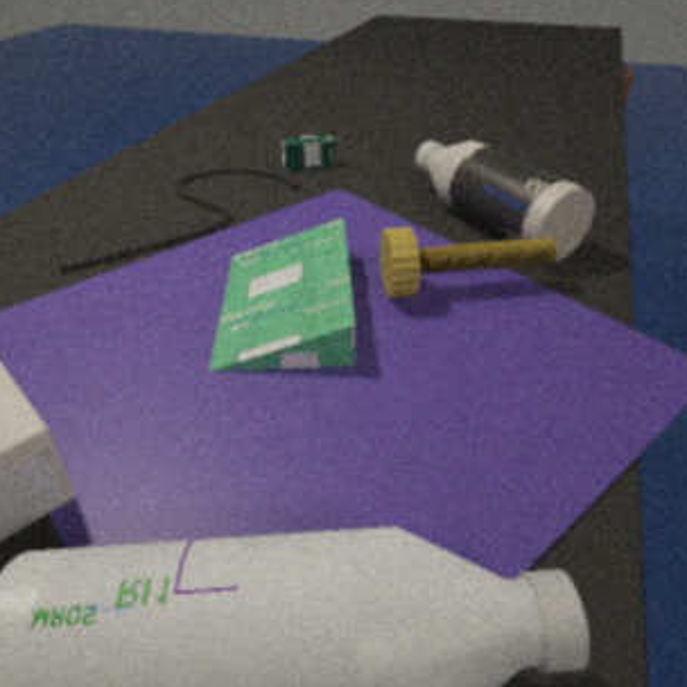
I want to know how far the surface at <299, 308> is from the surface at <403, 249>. Approx. 7.9cm.
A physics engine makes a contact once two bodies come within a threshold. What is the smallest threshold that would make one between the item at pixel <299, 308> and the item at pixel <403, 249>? Approx. 2.5cm.
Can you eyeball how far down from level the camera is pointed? Approx. 39 degrees.
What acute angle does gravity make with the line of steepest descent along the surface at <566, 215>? Approx. 0 degrees.
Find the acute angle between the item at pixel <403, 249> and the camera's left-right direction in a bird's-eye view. Approx. 8 degrees.
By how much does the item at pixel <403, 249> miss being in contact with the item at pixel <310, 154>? Approx. 21.6cm.
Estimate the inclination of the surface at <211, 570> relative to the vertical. Approx. 77 degrees.
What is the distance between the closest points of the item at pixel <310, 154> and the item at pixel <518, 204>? Approx. 9.5cm.
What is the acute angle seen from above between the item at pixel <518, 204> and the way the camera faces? Approx. 31 degrees.
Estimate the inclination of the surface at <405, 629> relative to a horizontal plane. Approx. 25 degrees.
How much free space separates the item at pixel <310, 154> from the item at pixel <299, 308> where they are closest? Approx. 17.2cm.
